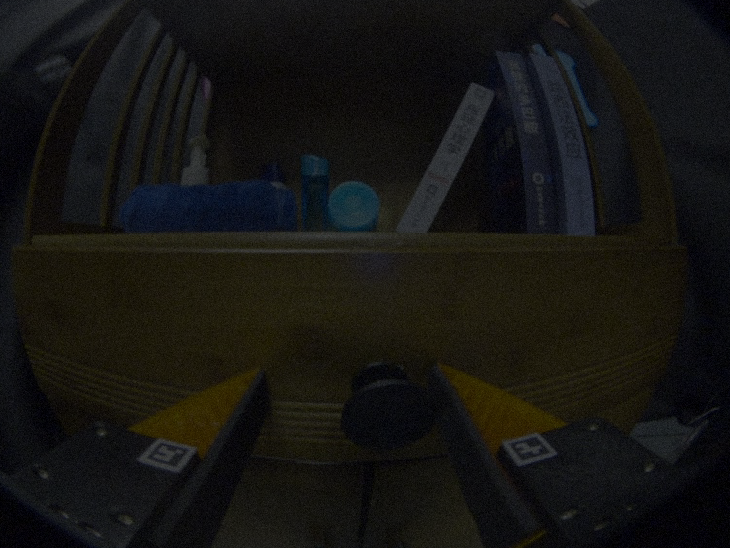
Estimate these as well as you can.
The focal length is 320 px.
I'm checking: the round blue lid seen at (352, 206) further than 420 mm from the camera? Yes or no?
No
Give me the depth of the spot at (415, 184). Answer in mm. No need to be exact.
529 mm
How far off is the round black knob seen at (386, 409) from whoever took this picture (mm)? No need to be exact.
124 mm
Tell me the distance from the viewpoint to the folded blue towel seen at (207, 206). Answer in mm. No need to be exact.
256 mm
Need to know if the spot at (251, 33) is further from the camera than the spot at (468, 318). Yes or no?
Yes
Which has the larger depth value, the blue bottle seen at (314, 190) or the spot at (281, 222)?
The blue bottle seen at (314, 190)
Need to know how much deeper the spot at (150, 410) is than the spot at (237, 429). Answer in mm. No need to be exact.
54 mm
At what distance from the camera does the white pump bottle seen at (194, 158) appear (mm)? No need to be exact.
405 mm
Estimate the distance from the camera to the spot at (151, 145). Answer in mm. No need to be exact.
342 mm
